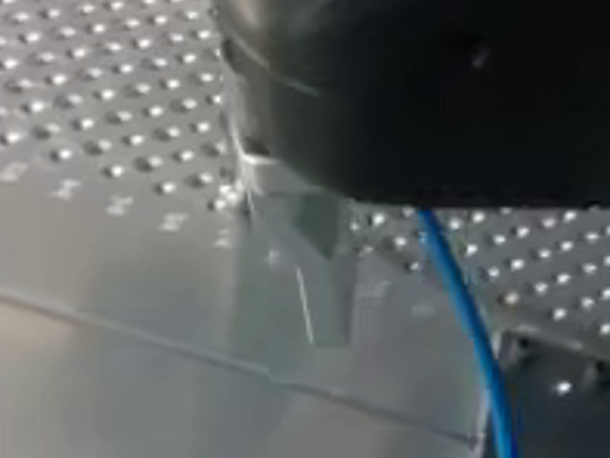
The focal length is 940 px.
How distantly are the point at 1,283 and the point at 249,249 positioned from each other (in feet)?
0.278

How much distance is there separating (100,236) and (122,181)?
0.030 meters

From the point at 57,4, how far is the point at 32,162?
0.333 feet

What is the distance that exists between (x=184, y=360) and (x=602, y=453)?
0.147m

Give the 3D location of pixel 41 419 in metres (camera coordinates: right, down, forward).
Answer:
(-0.079, 0.058, 0.298)

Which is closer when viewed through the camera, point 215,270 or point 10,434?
point 10,434

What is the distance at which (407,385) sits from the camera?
0.326 meters

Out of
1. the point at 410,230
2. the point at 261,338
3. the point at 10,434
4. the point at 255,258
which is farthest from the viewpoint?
the point at 410,230

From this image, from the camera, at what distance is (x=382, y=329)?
1.123 ft

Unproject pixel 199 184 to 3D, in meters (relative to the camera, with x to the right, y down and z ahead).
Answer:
(-0.041, -0.017, 0.384)

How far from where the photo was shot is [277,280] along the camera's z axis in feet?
1.152

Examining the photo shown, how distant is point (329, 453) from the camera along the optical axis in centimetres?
30.3

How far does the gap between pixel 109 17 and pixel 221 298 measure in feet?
0.546

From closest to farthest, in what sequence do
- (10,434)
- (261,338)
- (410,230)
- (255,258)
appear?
(10,434) < (261,338) < (255,258) < (410,230)

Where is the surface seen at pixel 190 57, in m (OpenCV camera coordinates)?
(-0.050, -0.076, 0.435)

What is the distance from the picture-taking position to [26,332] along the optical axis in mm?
319

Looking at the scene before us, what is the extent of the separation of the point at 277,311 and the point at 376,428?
0.190ft

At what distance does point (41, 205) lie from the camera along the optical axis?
358mm

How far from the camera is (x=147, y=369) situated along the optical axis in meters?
0.316

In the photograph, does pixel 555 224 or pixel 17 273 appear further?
pixel 555 224

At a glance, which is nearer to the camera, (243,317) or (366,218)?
(243,317)

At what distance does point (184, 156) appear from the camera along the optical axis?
15.41 inches

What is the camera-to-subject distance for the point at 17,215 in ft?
1.162
